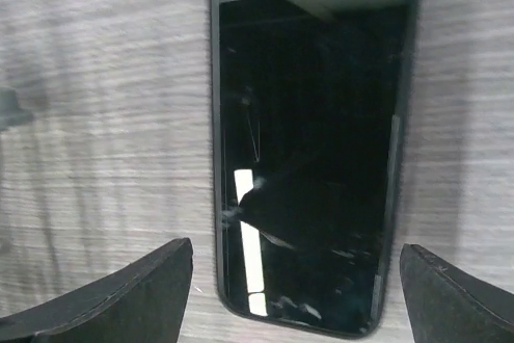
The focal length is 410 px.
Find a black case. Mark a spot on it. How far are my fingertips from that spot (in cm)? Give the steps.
Where the fingertips would meet: at (294, 253), depth ≈ 14.9 cm
Black case: at (310, 154), depth ≈ 15.8 cm
Forward = object depth - fingertip depth = 15.8 - 14.9 = 0.9 cm
Right of the fingertips ≈ 0.6 cm
Down from the fingertips ≈ -3.7 cm
Total distance = √(forward² + right² + down²) = √(0.9² + 0.6² + (-3.7)²) = 3.9 cm
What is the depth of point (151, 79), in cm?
17.6
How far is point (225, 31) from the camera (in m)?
0.156
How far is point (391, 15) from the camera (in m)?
0.135
